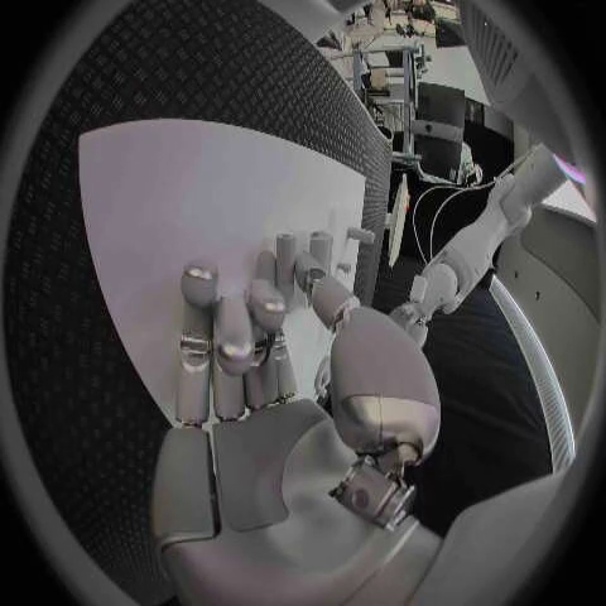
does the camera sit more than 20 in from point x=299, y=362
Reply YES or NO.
NO.
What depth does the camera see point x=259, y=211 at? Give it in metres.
0.119
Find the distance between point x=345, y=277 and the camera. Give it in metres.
0.304
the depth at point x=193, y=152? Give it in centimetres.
6.8
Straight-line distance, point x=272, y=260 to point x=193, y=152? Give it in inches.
3.3
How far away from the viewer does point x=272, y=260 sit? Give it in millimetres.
133
